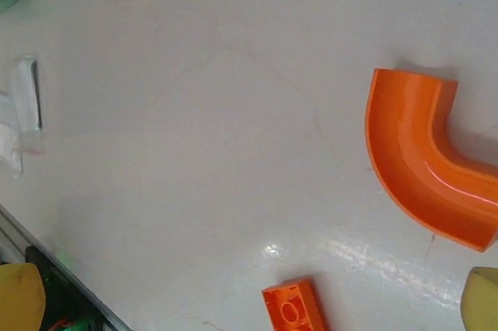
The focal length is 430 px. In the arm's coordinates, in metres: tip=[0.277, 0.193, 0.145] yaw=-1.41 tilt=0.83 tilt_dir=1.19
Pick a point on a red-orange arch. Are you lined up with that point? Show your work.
Red-orange arch: pixel (455, 194)
Going straight down, the gripper lands at: (447, 197)
Offset right in the picture ≈ 0.002 m
Offset up in the picture ≈ 0.002 m
Picture right, in the arm's axes = (cos(yaw), sin(yaw)) = (cos(-1.41), sin(-1.41)) = (0.160, -0.987)
Picture up, in the arm's axes = (-sin(yaw), cos(yaw)) = (0.987, 0.160)
Move = offset right × picture right + offset up × picture up = 0.002 × (0.160, -0.987) + 0.002 × (0.987, 0.160) = (0.002, -0.002) m
New position = tip + move = (0.277, 0.193) + (0.002, -0.002) = (0.279, 0.191) m
Length of the move = √(0.002² + (-0.002)²) = 0.003 m
Lined up (within 0.02 m)? 0.003 < 0.02, so yes
